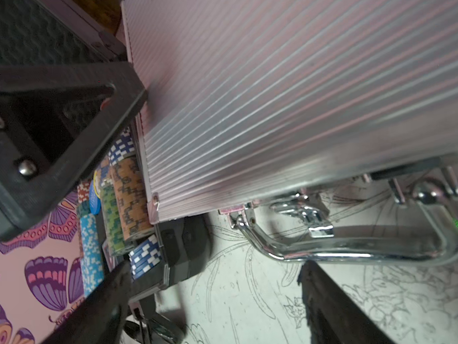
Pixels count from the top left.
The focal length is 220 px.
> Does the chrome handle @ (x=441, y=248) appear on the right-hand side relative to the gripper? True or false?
True
